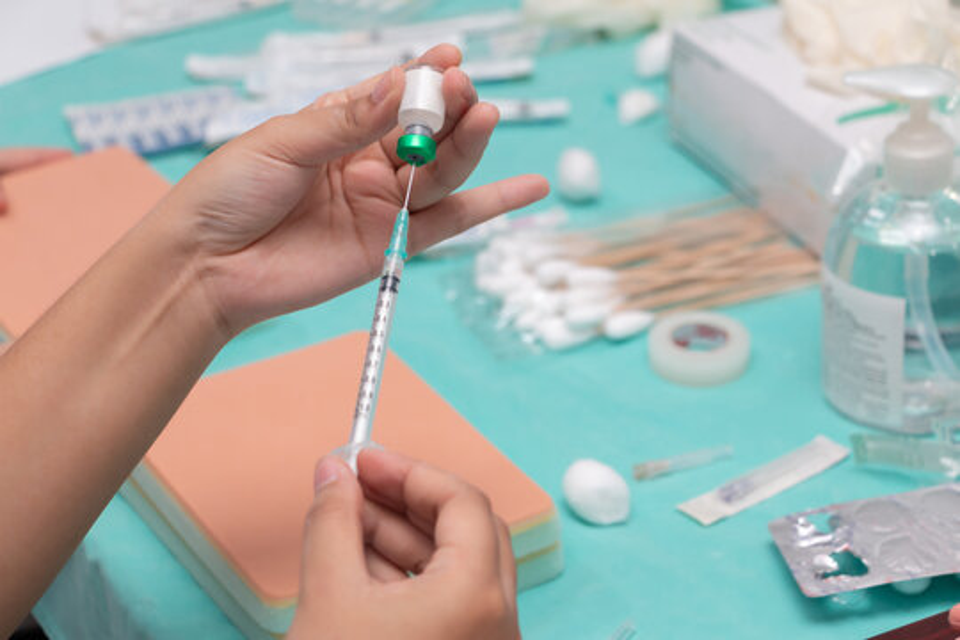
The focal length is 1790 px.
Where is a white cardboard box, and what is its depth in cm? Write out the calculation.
Location: (768, 121)
Endpoints: (680, 27), (841, 198)
Size in the image = √((841 - 680)² + (198 - 27)²) = 235 px
Real size ≈ 12.7 cm
Distance from the camera = focal length × real size / size in the image = 1790 × 12.7 / 235 = 96.7 cm
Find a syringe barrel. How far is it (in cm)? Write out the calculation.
Location: (377, 349)
Endpoints: (358, 441), (395, 255)
Size in the image = √((395 - 358)² + (441 - 255)²) = 190 px
Real size ≈ 7.6 cm
Distance from the camera = focal length × real size / size in the image = 1790 × 7.6 / 190 = 71.6 cm
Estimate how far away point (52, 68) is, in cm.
122.5
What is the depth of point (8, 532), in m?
0.69
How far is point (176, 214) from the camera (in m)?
0.74
